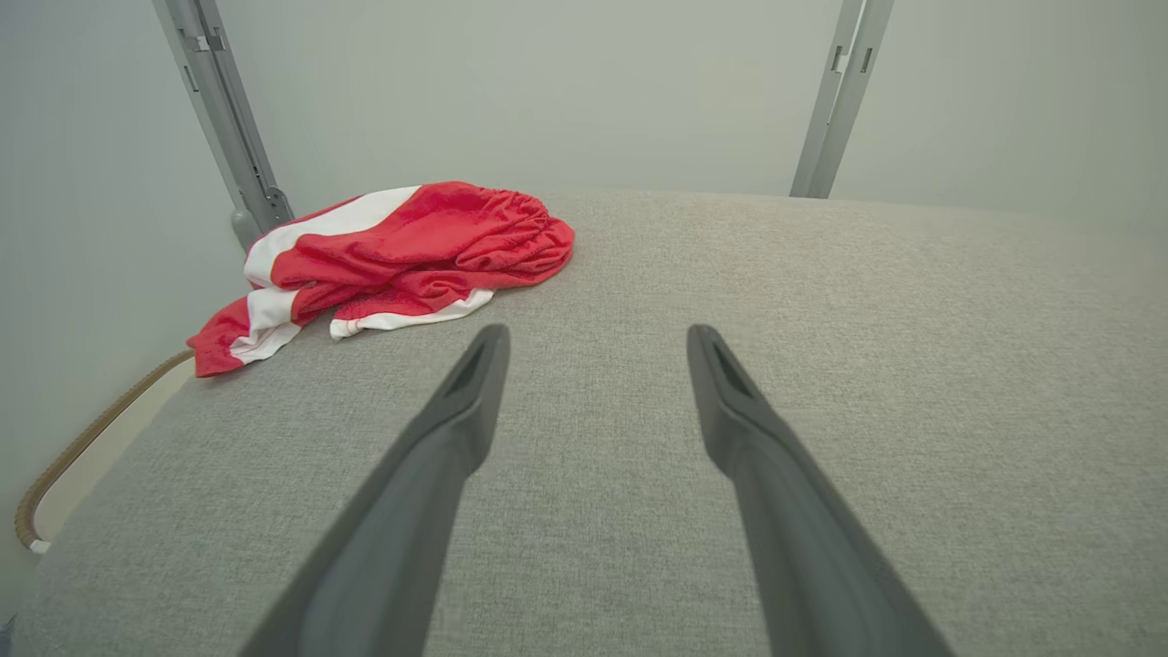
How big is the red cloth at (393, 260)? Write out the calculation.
Physical span ≈ 22.5 cm
Edges: (249, 294), (561, 221)
Span in pixels = √((561 − 249)² + (294 − 221)²) = 320 px
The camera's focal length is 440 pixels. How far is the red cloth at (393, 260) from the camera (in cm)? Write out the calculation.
Distance from the camera = focal length × physical span / span in pixels = 440 × 22.5 / 320 = 30.9 cm
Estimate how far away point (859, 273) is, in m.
0.35
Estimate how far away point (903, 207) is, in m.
0.48
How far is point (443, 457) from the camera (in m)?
0.07
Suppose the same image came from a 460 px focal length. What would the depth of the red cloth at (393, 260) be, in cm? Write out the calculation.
Distance from the camera = focal length × physical span / span in pixels = 460 × 22.5 / 320 = 32.3 cm
